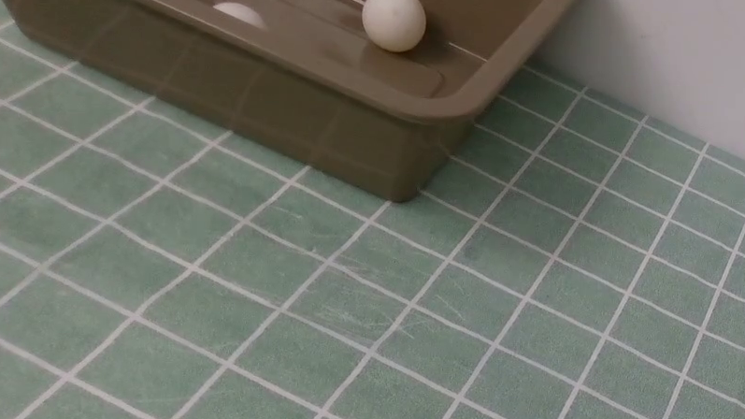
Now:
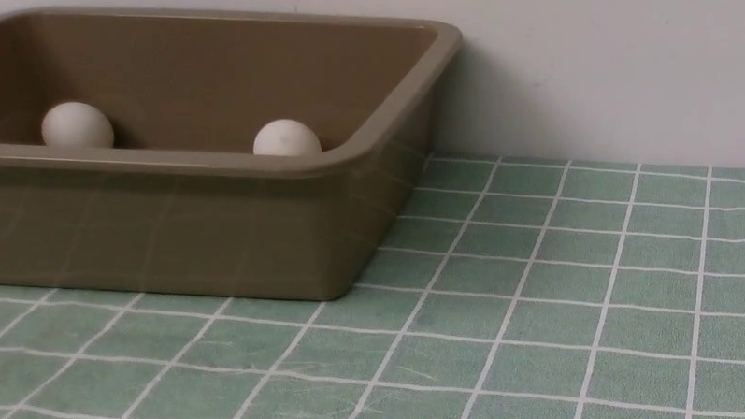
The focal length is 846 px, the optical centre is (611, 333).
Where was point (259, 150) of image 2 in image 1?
[368, 18]
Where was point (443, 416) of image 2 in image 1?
[462, 361]
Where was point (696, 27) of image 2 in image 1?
out of view
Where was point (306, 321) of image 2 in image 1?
[369, 216]
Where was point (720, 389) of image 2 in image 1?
[693, 415]
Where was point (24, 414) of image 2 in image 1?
[112, 231]
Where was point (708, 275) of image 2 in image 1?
[724, 293]
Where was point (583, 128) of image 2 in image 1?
[670, 92]
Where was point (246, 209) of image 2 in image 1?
[349, 113]
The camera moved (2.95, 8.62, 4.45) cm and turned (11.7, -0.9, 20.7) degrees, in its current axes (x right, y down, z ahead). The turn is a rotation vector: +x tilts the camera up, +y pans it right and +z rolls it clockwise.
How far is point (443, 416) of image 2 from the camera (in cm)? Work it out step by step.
Match in image 1: (462, 361)
Lens distortion: small
Without the rotation = (462, 361) rotated by (-11.7, 0.9, -20.7) degrees = (522, 584)
Disparity in y = 584 − 416 = 168 px
Pixels from centre = 584 − 333 = 251 px
Depth = (focal length × move down − pixels from centre × move ahead) / disparity = (846 × 8.62 − 251 × 4.45) / 168 = (7292.52 − 1116.95) / 168 = 6175.57 / 168 = 36.8 cm
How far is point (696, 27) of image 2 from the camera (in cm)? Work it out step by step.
Match in image 1: out of view, so can't triangulate
Estimated depth ≈ 53.4 cm
